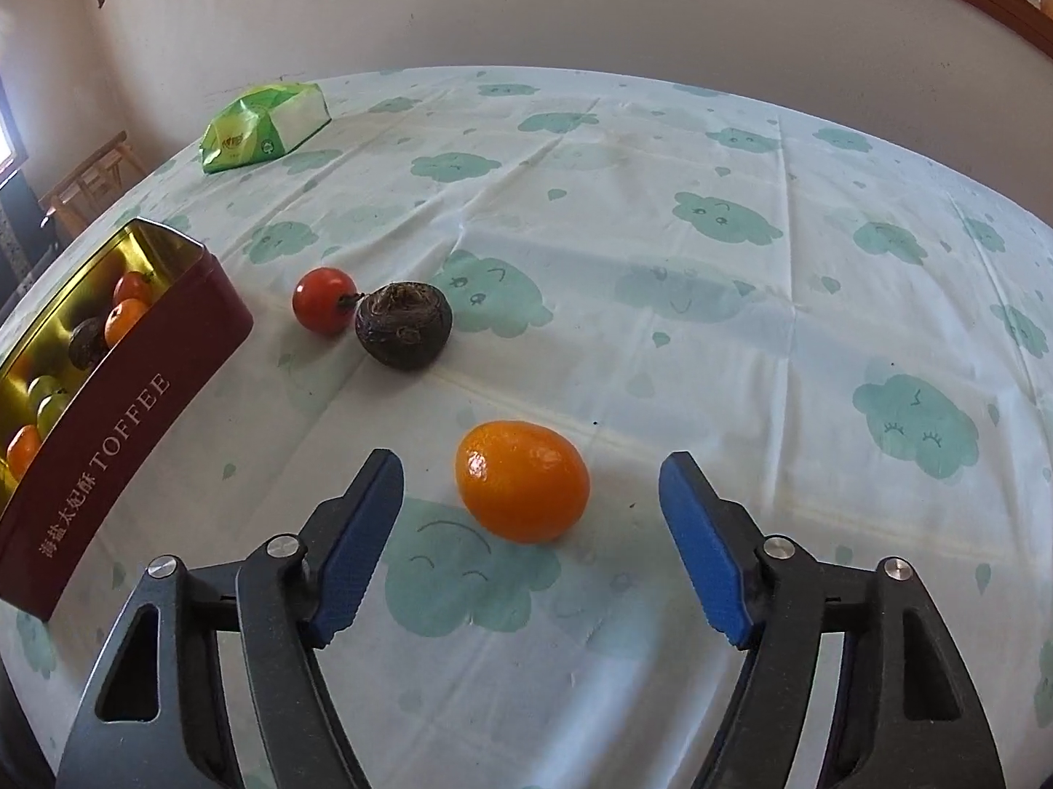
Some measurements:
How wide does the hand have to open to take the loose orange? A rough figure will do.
The span of the loose orange from edge to edge is 39 mm.
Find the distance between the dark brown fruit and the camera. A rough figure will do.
The estimated depth of the dark brown fruit from the camera is 166 mm.
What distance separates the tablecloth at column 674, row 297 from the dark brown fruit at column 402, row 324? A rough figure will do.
Measured point to point, the tablecloth and the dark brown fruit are 116 mm apart.
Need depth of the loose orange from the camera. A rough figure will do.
Measured from the camera, the loose orange is 113 mm away.
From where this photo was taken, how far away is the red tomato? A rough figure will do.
Along the camera's viewing axis, the red tomato is 181 mm out.
